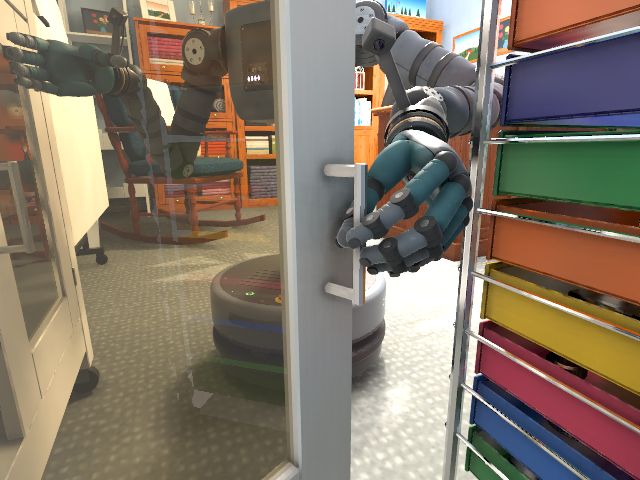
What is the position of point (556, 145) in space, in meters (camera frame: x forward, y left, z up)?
(0.359, -0.230, 0.092)

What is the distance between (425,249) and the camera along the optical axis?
27.0 cm

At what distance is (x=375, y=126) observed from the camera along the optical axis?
3.821m

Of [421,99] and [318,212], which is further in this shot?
[421,99]

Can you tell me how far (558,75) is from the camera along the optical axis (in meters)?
0.351

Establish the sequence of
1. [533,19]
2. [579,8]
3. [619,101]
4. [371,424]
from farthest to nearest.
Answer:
1. [371,424]
2. [533,19]
3. [579,8]
4. [619,101]

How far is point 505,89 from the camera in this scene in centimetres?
40.1

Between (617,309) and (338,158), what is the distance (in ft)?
1.326

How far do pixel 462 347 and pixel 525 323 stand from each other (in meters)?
0.091

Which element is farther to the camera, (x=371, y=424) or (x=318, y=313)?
(x=371, y=424)

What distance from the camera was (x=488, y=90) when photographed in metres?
0.402

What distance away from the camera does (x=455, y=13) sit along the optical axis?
3.822 metres

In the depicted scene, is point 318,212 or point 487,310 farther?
point 487,310

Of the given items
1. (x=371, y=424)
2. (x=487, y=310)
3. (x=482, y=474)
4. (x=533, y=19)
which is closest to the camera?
(x=533, y=19)

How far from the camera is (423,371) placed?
908 mm

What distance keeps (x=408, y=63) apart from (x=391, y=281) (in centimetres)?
101.5

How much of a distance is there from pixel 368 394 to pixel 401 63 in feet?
2.229

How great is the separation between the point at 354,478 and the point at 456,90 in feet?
2.010

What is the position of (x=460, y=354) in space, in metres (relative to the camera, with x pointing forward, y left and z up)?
(0.479, -0.182, -0.148)

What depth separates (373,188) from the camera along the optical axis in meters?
0.303

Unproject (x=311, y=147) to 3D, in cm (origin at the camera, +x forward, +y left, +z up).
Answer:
(26.8, 0.6, 6.7)

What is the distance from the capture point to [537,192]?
1.255ft

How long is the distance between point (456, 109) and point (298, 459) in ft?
1.319
